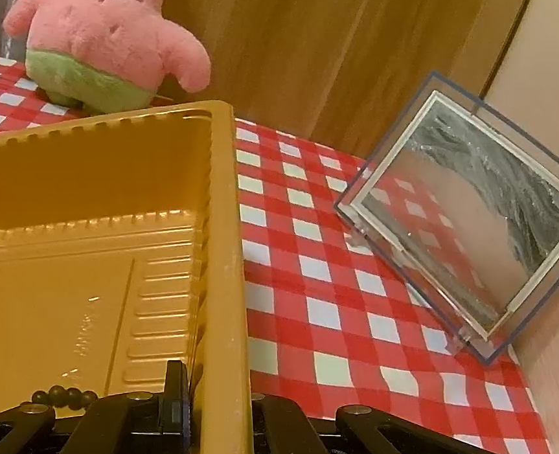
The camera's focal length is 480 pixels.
The surface at (x=255, y=157) has a depth from the camera of 21 inches.
The distance separating the surface at (x=91, y=35) and the surface at (x=450, y=341) is roughly 17 inches.
The photo places the surface at (x=54, y=346) at a depth of 8 inches.
Measured point to point, the surface at (x=547, y=343) and the surface at (x=234, y=449) are 16 inches apart.
